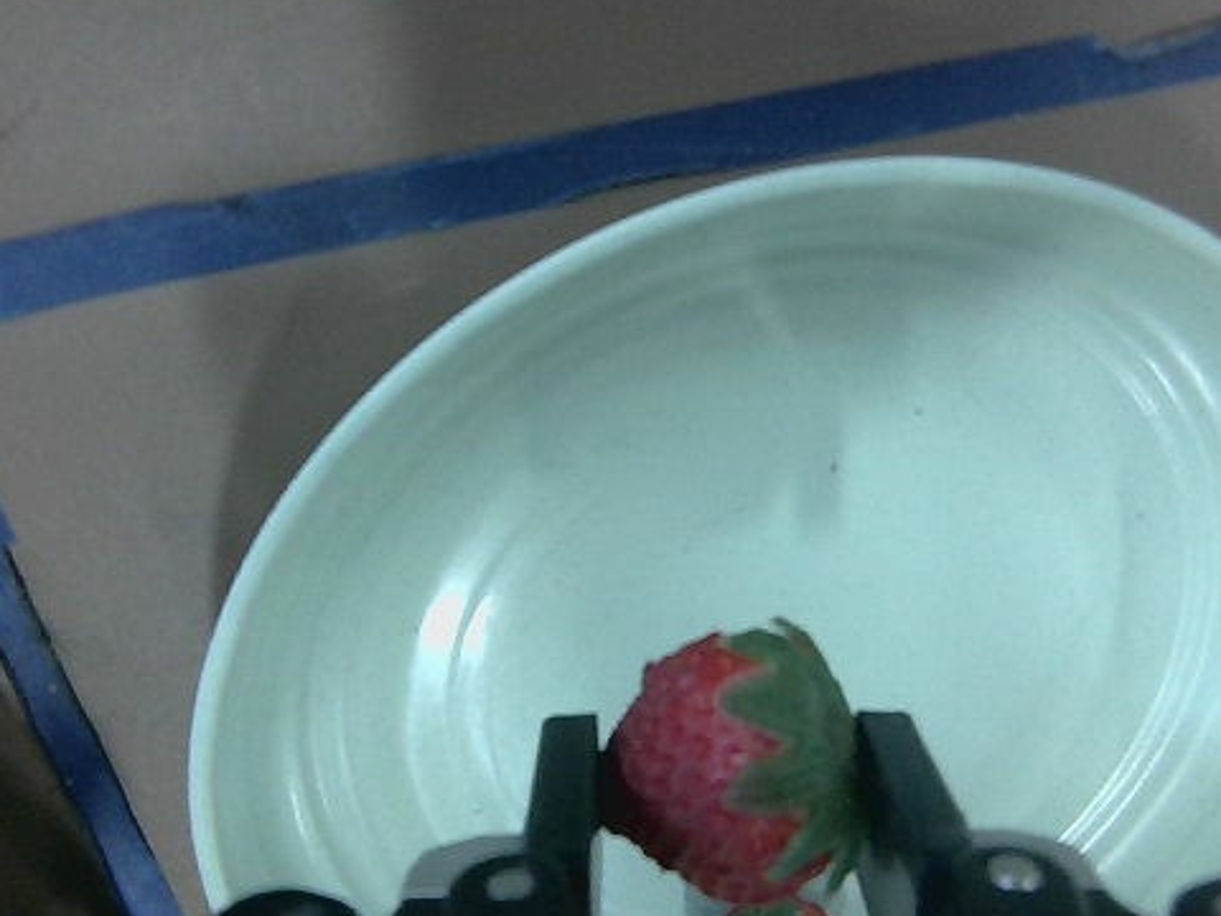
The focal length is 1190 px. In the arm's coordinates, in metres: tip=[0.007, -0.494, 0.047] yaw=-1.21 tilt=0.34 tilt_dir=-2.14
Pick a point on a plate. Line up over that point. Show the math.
Plate: pixel (972, 418)
Where the gripper would land: (669, 615)
Offset right in the picture ~ 0.049 m
Offset up in the picture ~ 0.030 m
Picture right, in the arm's axes = (cos(yaw), sin(yaw)) = (cos(-1.21), sin(-1.21)) = (0.353, -0.936)
Picture up, in the arm's axes = (-sin(yaw), cos(yaw)) = (0.936, 0.353)
Move = offset right * picture right + offset up * picture up = 0.049 * (0.353, -0.936) + 0.030 * (0.936, 0.353) = (0.045, -0.035) m
New position = tip + move = (0.007, -0.494) + (0.045, -0.035) = (0.052, -0.529) m
Length of the move = sqrt(0.045**2 + (-0.035)**2) = 0.057 m
Lined up before the move (within 0.02 m)? 0.057 >= 0.02, so no
